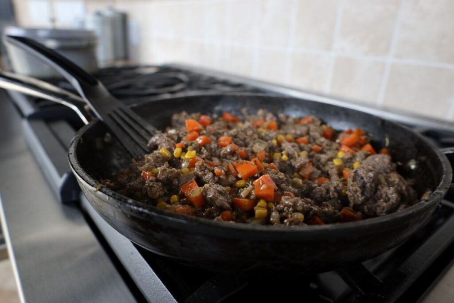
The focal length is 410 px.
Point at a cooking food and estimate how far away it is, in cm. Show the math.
Location: (266, 170)
Edge pixels: (103, 179), (428, 193)
Apparent span = sqrt((428 - 103)**2 + (193 - 179)**2) = 325 px
True span ~ 25.0 cm
Depth = focal length * true span / apparent span = 410 * 25.0 / 325 = 31.5 cm
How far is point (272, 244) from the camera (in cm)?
22.2
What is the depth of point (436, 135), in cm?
42.9
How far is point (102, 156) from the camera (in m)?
0.337
